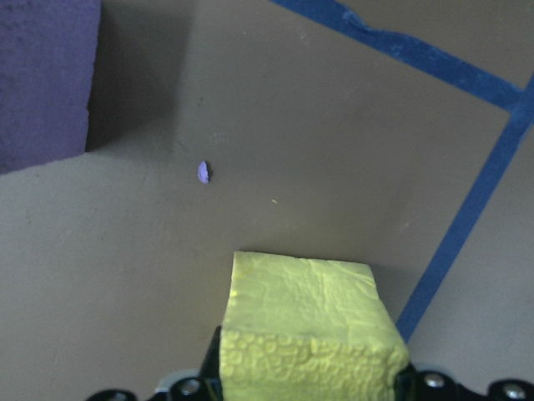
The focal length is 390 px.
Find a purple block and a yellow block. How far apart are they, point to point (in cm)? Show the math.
Purple block: at (47, 35), depth ≈ 11.2 cm
Yellow block: at (310, 334), depth ≈ 12.0 cm
Difference in the image plane ≈ 11.9 cm
Depth difference = 12.0 − 11.2 = 0.8 cm
Distance = √(difference in the image plane² + depth difference²) = √(11.9² + 0.8²) = 11.9 cm
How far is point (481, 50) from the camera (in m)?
0.152
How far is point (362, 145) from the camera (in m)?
0.161
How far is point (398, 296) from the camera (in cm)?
17.9
